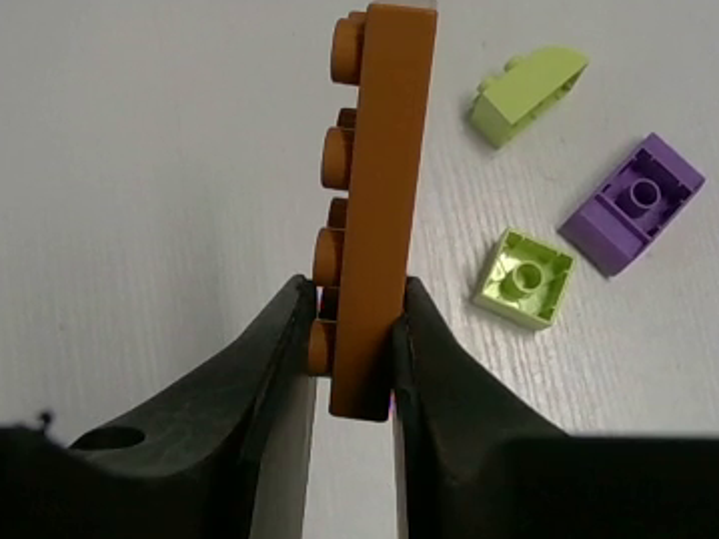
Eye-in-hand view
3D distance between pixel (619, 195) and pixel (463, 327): 90 mm
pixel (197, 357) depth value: 333 mm
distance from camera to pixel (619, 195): 339 mm
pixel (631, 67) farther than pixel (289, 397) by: 266 mm
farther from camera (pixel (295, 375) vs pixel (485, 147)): Pixel (485, 147)
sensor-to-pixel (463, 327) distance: 338 mm
